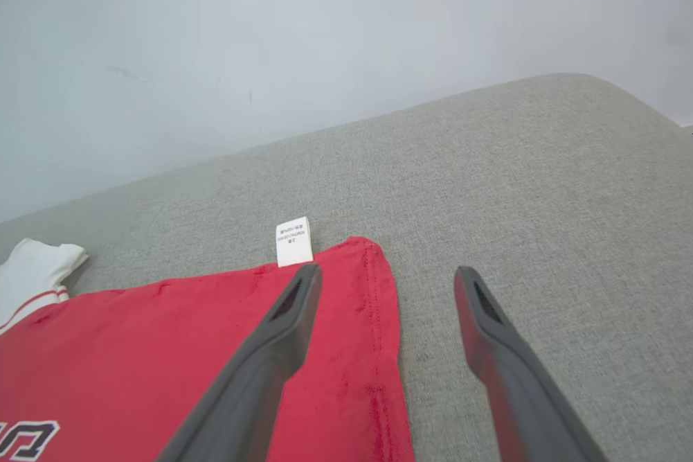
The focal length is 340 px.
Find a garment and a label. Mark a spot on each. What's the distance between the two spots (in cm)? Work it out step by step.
Garment: at (156, 336), depth ≈ 22.2 cm
Label: at (293, 241), depth ≈ 24.0 cm
Difference across the image ≈ 10.7 cm
Depth difference = 24.0 − 22.2 = 1.8 cm
Total distance = √(difference across the image² + depth difference²) = √(10.7² + 1.8²) = 10.9 cm
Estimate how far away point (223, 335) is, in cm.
21.3
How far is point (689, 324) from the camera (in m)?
0.177
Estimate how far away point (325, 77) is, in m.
0.538
